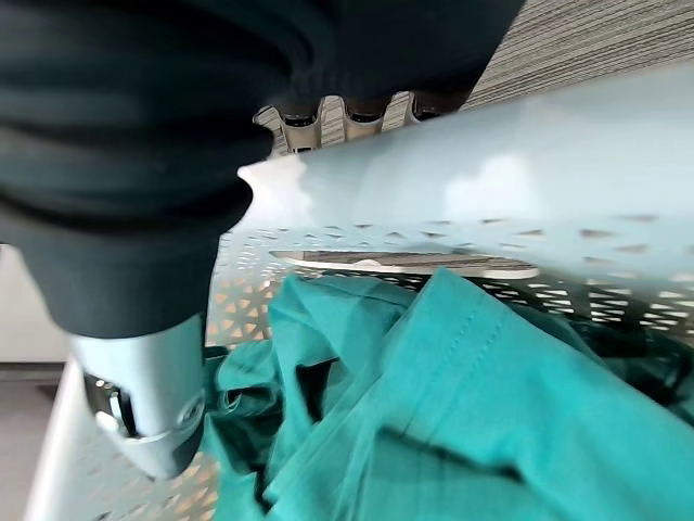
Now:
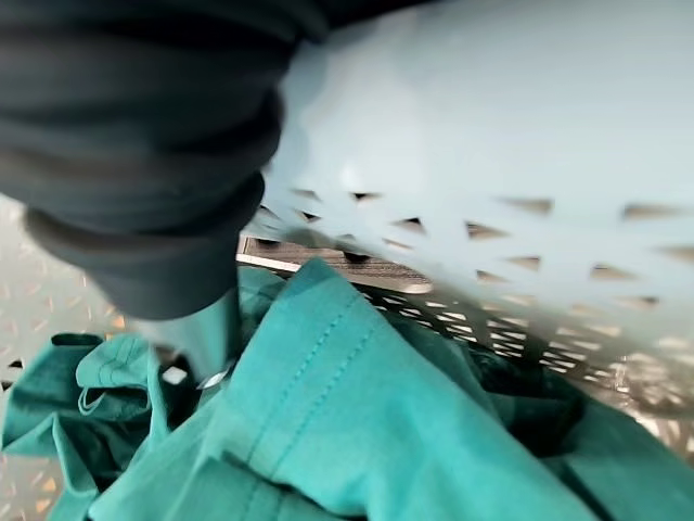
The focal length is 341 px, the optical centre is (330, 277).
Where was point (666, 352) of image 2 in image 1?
out of view
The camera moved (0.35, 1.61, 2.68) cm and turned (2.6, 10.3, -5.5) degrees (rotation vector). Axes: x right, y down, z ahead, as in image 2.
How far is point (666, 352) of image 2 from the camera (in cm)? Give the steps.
Same point in image 1: out of view, so can't triangulate
Estimated depth ~ 8.9 cm
